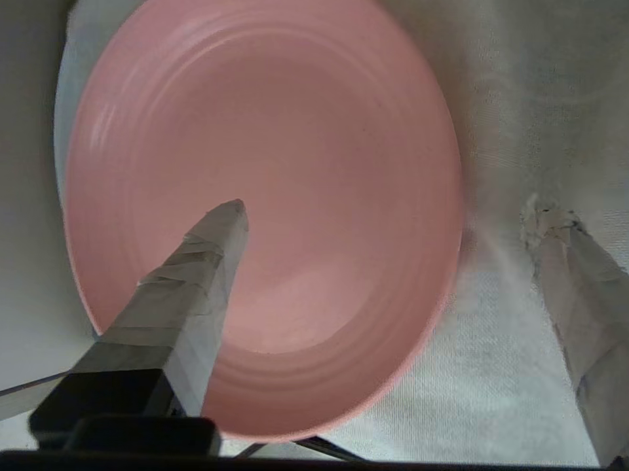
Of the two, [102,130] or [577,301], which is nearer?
[577,301]

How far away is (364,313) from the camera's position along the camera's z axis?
167mm

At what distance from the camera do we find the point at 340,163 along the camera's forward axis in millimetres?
169

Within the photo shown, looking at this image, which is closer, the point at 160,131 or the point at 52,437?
the point at 52,437

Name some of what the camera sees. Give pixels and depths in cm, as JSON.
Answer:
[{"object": "wrinkled white cloth", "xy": [588, 118], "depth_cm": 12.6}]

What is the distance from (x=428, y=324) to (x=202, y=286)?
0.274ft

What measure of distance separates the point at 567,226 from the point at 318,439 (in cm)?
15.0

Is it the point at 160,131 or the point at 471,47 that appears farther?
the point at 160,131

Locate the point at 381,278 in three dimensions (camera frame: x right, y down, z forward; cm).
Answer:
(2.6, 1.7, 16.2)

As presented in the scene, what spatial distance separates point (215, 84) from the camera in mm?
202

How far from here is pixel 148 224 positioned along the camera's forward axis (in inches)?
8.89

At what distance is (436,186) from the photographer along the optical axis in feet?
0.464

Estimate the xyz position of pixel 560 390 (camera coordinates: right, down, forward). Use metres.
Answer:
(0.081, 0.051, 0.131)

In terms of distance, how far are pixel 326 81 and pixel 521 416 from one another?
14.4 centimetres

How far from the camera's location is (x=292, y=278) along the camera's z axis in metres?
0.184

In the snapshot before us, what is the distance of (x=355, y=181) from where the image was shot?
0.544ft

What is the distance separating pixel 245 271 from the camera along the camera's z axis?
19.7cm
